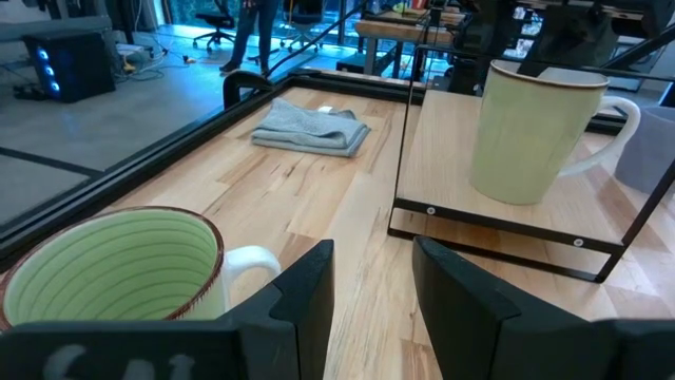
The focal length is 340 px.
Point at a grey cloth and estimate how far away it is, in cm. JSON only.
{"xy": [301, 130], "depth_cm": 51.4}
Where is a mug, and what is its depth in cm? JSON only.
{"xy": [134, 265], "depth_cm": 19.1}
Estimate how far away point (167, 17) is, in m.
4.945
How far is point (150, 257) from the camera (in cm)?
19.2
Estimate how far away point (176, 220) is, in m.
0.185
